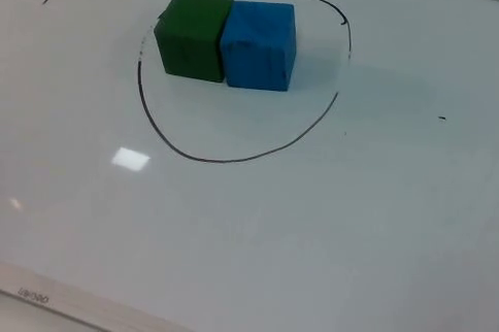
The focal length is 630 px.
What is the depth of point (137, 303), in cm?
38.4
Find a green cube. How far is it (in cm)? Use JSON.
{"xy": [189, 28], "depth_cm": 47.3}
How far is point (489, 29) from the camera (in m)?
0.546
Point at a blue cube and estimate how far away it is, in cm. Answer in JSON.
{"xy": [258, 40], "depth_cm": 46.1}
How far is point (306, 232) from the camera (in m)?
0.414
